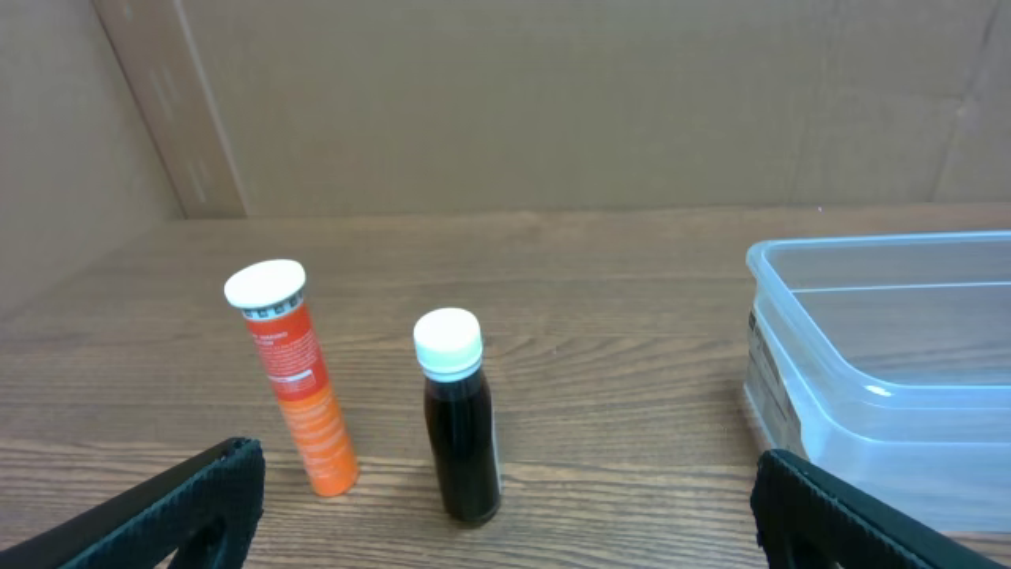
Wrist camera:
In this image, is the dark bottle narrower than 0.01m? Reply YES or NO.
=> NO
